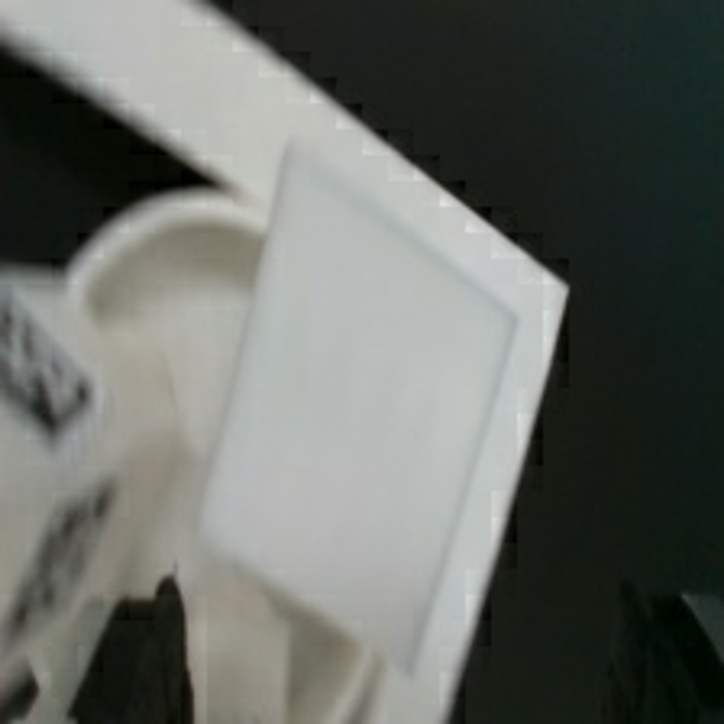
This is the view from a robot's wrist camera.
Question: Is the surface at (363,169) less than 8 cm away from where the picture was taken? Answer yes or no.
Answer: No

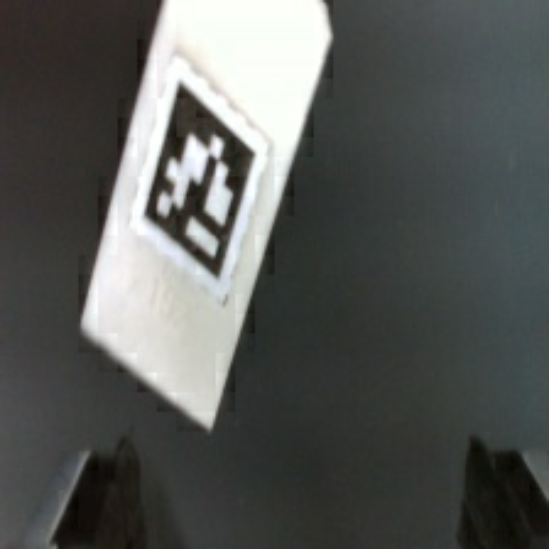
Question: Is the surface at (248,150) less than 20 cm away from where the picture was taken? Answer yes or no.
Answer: Yes

